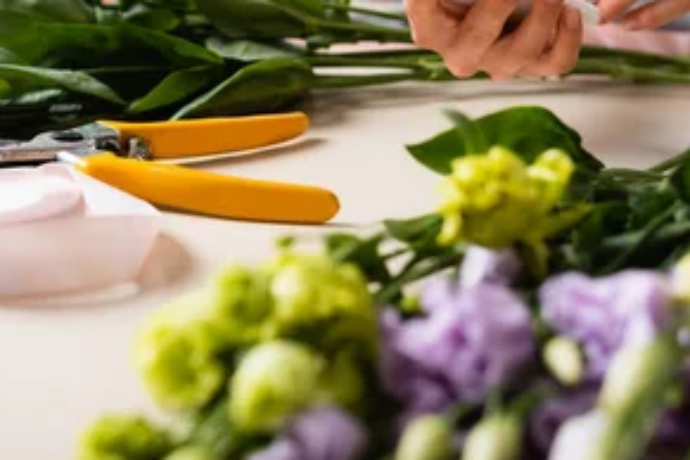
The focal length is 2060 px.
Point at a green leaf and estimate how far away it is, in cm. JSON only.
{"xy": [510, 136], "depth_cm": 81.9}
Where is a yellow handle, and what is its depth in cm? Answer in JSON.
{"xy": [212, 190], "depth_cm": 92.3}
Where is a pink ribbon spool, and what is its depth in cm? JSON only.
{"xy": [22, 235], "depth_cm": 82.8}
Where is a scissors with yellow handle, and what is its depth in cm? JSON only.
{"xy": [160, 179], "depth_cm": 91.9}
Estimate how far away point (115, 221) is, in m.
0.84
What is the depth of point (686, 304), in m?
0.67
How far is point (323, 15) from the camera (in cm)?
114.7
